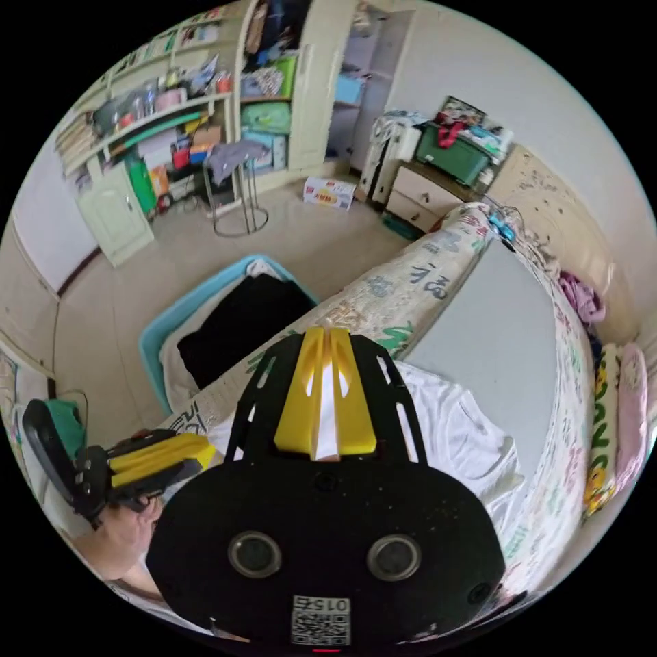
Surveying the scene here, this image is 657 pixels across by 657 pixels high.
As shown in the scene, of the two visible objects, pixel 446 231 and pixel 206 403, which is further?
pixel 446 231

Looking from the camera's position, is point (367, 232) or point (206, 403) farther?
point (367, 232)

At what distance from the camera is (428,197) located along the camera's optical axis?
1045 millimetres

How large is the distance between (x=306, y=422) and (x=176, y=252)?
159.4 centimetres

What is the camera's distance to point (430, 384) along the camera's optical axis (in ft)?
0.949

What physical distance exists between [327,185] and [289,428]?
1752mm

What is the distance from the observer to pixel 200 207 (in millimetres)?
1301

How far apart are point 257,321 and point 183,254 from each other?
3.621 feet

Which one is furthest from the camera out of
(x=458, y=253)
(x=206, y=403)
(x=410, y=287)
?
(x=458, y=253)

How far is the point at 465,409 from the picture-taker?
0.902 ft

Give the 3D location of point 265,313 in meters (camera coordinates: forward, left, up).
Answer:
(0.530, 0.181, 0.055)

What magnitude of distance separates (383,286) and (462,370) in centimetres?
25.3

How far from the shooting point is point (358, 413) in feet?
0.225

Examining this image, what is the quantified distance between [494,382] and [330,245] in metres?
1.191

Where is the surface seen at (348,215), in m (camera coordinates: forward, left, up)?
(1.420, -0.155, 0.961)

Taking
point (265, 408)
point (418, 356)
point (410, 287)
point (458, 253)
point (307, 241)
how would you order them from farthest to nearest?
point (307, 241) → point (458, 253) → point (410, 287) → point (418, 356) → point (265, 408)

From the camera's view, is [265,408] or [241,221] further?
[241,221]

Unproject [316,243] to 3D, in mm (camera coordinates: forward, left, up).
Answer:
(1212, 85, 598)

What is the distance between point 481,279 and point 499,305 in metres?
0.101

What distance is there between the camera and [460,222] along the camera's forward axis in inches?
27.85

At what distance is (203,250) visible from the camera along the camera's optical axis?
1.083 m

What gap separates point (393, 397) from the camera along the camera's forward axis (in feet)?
0.243

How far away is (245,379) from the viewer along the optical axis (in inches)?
11.16
